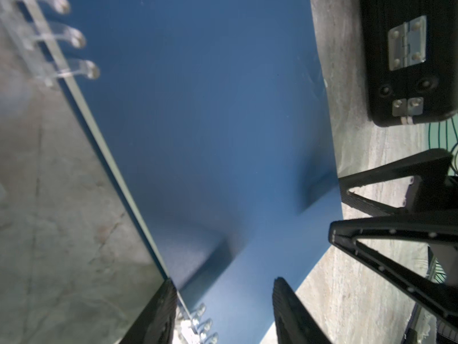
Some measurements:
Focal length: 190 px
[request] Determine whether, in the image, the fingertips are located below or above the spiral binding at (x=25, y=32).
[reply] Below
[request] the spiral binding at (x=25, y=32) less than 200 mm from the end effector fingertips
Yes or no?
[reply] Yes
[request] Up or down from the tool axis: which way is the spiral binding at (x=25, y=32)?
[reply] Up
